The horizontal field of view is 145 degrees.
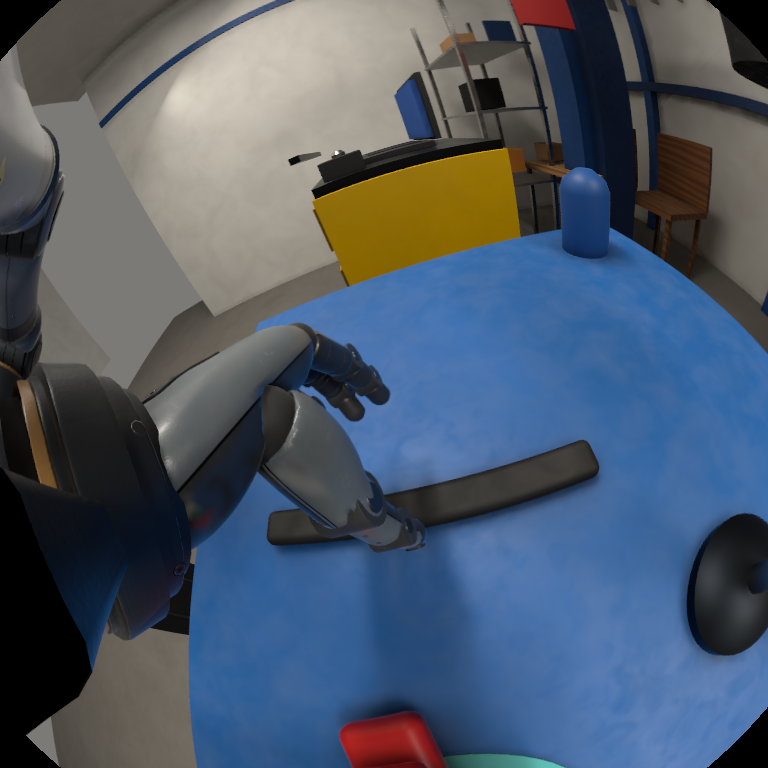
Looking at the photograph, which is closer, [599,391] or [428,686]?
[428,686]

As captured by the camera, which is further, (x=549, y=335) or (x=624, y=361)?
(x=549, y=335)

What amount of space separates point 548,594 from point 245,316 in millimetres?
3055

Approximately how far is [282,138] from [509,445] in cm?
292.0

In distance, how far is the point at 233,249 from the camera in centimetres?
258.9

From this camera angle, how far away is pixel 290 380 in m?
0.100

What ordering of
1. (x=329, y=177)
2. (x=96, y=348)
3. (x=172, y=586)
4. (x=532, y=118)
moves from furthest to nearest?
(x=96, y=348)
(x=532, y=118)
(x=329, y=177)
(x=172, y=586)

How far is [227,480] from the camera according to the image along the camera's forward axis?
0.197ft

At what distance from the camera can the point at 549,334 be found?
1.049ft

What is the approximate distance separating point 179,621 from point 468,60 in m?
3.106

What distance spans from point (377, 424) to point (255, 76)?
3056 mm

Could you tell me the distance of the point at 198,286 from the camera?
279.2 centimetres

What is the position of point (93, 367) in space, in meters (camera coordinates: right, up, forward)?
(-5.761, 0.327, 4.025)

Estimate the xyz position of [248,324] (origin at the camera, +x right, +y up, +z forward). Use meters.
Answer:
(-1.238, 0.544, 2.541)

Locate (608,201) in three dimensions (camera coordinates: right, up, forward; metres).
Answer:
(0.353, 0.287, 0.321)

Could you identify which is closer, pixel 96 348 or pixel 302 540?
pixel 302 540

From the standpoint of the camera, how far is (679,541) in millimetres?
132

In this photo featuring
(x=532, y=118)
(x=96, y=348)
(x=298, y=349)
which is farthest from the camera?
(x=96, y=348)

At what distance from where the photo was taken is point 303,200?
2.369 m

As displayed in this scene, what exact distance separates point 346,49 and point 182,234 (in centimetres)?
235.2

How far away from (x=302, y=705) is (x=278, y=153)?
10.099 feet

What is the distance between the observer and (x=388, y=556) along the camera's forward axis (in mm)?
218

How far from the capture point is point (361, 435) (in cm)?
31.1
